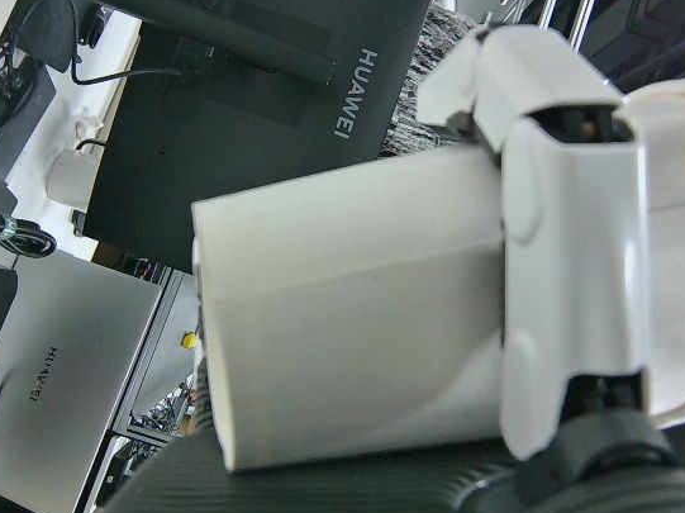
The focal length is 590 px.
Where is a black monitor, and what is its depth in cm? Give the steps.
Location: (233, 126)
Opposite edges: (141, 42), (387, 125)
Size in the image = sqrt((387 - 141)^2 + (125 - 42)^2) = 260 px
True size: about 31.3 cm
Distance = focal length * true size / size in the image = 590 * 31.3 / 260 = 71.0 cm
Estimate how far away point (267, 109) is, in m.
0.689
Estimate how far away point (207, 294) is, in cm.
9.4
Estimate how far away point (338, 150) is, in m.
0.687
